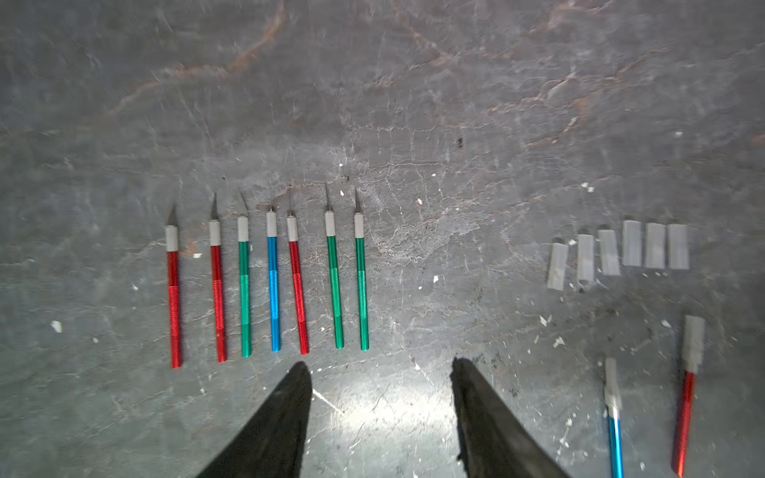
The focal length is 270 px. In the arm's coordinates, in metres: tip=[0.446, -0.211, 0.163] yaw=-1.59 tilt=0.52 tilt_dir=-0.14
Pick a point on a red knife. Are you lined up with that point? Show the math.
Red knife: at (685, 413)
Going straight down, the gripper lands at: (371, 295)
Offset right in the picture ≈ 0.302 m
Offset up in the picture ≈ -0.112 m
Picture right, in the arm's axes = (cos(yaw), sin(yaw)) = (cos(-1.59), sin(-1.59)) = (-0.019, -1.000)
Picture up, in the arm's axes = (-sin(yaw), cos(yaw)) = (1.000, -0.019)
Move = offset right × picture right + offset up × picture up = 0.302 × (-0.019, -1.000) + (-0.112) × (1.000, -0.019) = (-0.118, -0.300) m
Target = tip + move = (0.446, -0.211) + (-0.118, -0.300) = (0.328, -0.511) m
Distance to move = √((-0.118)² + (-0.300)²) = 0.322 m
Lined up (within 0.02 m)? 0.322 ≥ 0.02, so no
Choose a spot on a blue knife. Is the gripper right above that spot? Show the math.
Blue knife: at (613, 418)
Going straight down, the gripper lands at: (371, 295)
Offset right in the picture ≈ 0.228 m
Offset up in the picture ≈ -0.113 m
Picture right, in the arm's axes = (cos(yaw), sin(yaw)) = (cos(-1.59), sin(-1.59)) = (-0.019, -1.000)
Picture up, in the arm's axes = (-sin(yaw), cos(yaw)) = (1.000, -0.019)
Move = offset right × picture right + offset up × picture up = 0.228 × (-0.019, -1.000) + (-0.113) × (1.000, -0.019) = (-0.117, -0.226) m
Target = tip + move = (0.446, -0.211) + (-0.117, -0.226) = (0.329, -0.437) m
Distance to move = √((-0.117)² + (-0.226)²) = 0.254 m
Lined up (within 0.02 m)? 0.254 ≥ 0.02, so no
